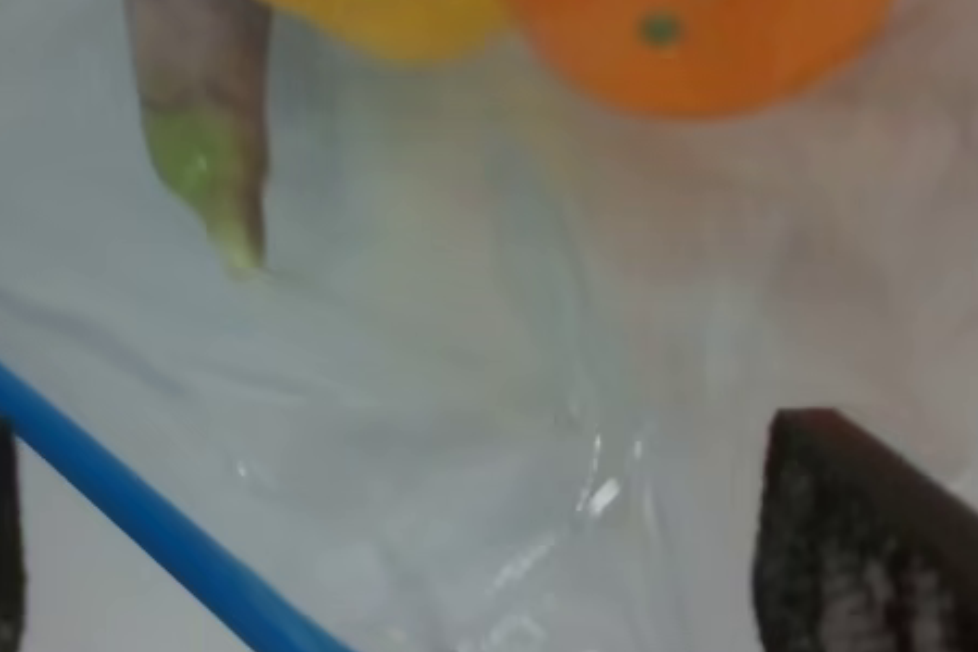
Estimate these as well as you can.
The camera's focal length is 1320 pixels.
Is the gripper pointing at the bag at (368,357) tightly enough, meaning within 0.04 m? No.
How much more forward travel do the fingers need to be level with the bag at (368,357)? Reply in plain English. Along where the gripper points, the separation between its tips and the bag at (368,357) is 0.185 m.
